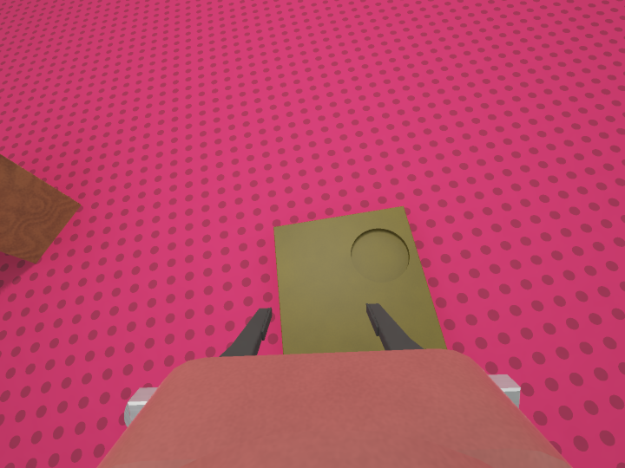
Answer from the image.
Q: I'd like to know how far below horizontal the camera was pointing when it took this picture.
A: 64 degrees
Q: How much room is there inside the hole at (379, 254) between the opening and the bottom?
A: 0.4 cm
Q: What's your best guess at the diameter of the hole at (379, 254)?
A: 4.3 cm
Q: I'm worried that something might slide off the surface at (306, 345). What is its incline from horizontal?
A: 0 degrees
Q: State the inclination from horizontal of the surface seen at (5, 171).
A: 90 degrees
